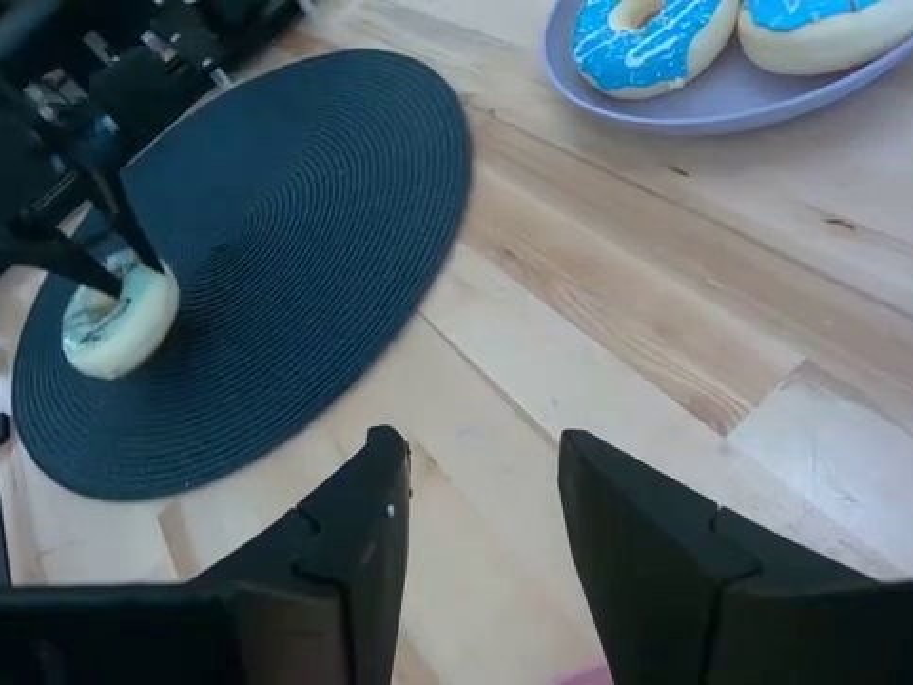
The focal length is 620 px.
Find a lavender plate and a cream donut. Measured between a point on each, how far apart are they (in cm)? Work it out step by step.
Lavender plate: at (693, 111), depth ~ 30.3 cm
Cream donut: at (645, 44), depth ~ 30.3 cm
Offset across the image ~ 4.0 cm
Depth offset = 30.3 - 30.3 = 0.0 cm
Distance = sqrt(offset across the image**2 + depth offset**2) = sqrt(4.0**2 + 0.0**2) = 4.0 cm
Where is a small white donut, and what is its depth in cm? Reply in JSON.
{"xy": [113, 330], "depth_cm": 35.9}
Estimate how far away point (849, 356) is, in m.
0.221
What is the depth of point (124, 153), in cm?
57.1
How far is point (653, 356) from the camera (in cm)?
25.3
